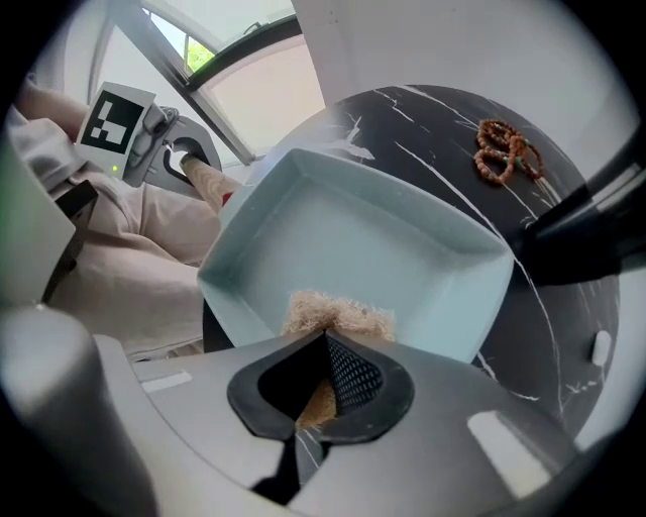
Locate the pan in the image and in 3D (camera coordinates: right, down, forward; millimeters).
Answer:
[362, 251], at (31, -2, 121)

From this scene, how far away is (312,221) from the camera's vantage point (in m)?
0.14

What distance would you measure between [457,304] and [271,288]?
15.6 cm

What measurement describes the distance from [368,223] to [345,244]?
1.06 inches

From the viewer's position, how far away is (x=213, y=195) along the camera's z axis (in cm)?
12.9

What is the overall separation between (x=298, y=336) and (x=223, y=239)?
106mm

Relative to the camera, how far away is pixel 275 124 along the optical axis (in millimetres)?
866

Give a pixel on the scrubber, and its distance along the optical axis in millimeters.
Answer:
(339, 312), 116 millimeters

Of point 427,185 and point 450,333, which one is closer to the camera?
point 450,333

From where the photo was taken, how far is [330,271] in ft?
0.41

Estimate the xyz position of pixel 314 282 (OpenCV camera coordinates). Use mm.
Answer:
(-9, 23, 125)

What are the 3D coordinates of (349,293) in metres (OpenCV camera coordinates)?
(0.019, 0.030, 0.115)

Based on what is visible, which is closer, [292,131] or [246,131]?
[292,131]

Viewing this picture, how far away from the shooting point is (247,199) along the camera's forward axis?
0.12 m

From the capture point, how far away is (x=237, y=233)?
132mm

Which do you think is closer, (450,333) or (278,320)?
(450,333)

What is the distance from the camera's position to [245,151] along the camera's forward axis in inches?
43.63

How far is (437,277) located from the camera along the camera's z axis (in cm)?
10.1

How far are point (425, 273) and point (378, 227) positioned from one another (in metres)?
0.05
